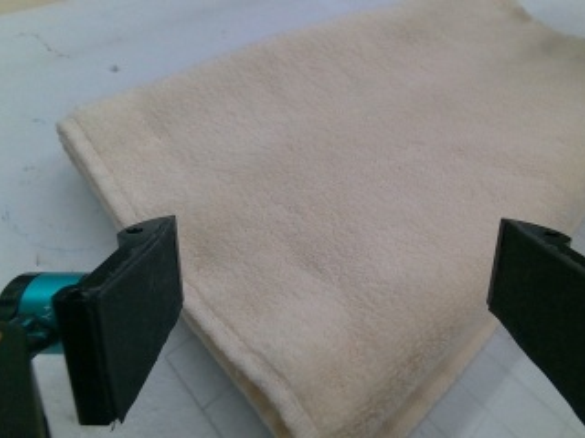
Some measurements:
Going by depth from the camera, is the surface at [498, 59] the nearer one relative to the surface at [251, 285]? Nope
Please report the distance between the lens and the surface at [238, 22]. About 29.9 centimetres
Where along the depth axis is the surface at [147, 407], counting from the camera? About 13.5 centimetres
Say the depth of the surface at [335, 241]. About 15.8 centimetres
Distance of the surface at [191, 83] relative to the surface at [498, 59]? About 20.6 centimetres
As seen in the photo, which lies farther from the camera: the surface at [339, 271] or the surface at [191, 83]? The surface at [191, 83]
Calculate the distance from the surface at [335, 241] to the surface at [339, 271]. About 1.4 centimetres
